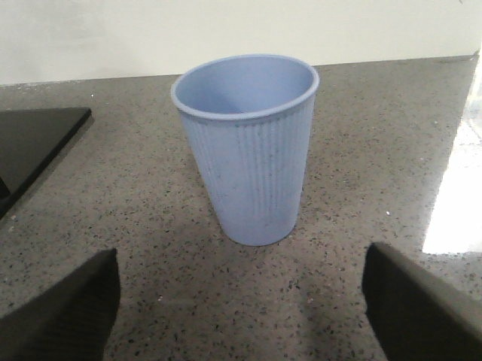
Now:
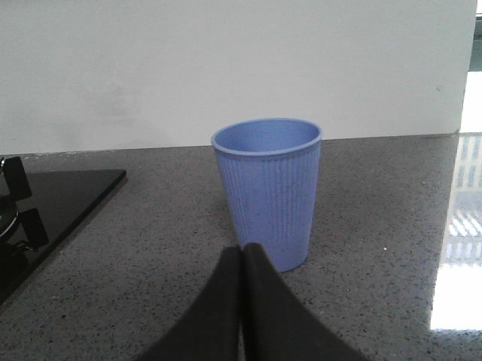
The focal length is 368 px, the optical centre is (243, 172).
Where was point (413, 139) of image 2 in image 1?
[425, 64]
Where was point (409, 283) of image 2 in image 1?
[414, 260]
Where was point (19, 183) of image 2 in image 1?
out of view
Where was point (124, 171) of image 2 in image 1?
[89, 110]
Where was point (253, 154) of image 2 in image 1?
[223, 118]
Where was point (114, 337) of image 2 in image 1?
hidden
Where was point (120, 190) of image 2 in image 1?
[84, 134]
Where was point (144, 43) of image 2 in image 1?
out of view
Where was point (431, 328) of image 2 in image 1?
hidden
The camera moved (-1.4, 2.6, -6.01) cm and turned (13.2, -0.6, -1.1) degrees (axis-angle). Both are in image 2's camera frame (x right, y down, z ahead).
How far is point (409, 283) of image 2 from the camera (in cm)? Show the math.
Same point in image 1: (414, 260)
Lens distortion: small
With the camera's turn undone = (414, 260) rotated by (-13.2, 0.6, 1.1) degrees = (432, 361)
Disparity in y = 361 - 283 = 78 px
Pixels from centre = 361 - 172 = 189 px
Depth = (focal length · move down - pixels from centre · move ahead) / disparity = (368 · 2.6 - 189 · (-6.01)) / 78 = (956.8 - (-1135.89)) / 78 = 2092.69 / 78 = 26.8 cm
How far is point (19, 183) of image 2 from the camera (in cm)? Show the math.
Same point in image 1: out of view, so can't triangulate
Estimated depth ≈ 41.2 cm
